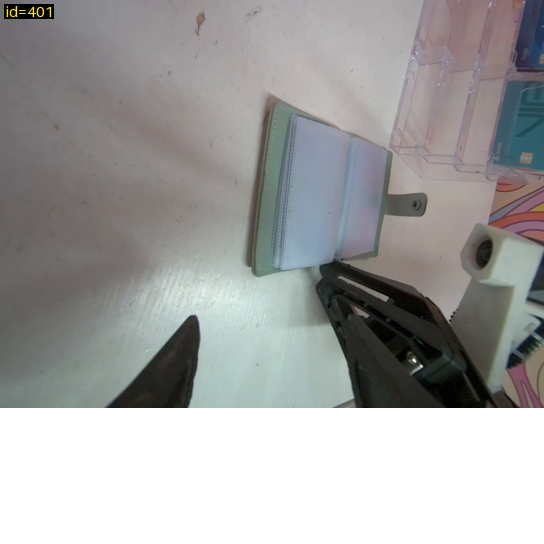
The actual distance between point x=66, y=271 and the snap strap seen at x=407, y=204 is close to 27.1 centimeters.
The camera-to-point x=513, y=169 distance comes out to 22.2 centimeters.
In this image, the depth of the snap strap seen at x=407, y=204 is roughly 23.9 centimeters.
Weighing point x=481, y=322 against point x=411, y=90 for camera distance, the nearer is point x=481, y=322.
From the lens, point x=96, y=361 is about 10.8 centimeters away.
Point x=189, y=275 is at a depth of 12.9 centimeters.
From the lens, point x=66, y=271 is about 9.6 centimeters away.
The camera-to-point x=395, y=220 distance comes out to 27.3 centimeters.
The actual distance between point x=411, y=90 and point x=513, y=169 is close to 12.3 centimeters.
